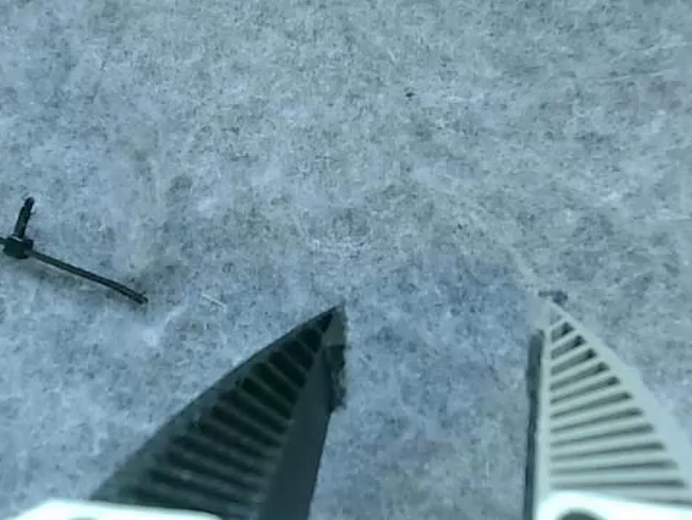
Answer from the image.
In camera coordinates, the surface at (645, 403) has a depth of 0.09 m.
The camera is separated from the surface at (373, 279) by 0.14 m.
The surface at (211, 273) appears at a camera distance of 0.15 m.
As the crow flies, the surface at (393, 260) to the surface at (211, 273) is 0.04 m.
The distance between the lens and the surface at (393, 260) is 0.14 m.
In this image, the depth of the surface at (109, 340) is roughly 0.15 m.
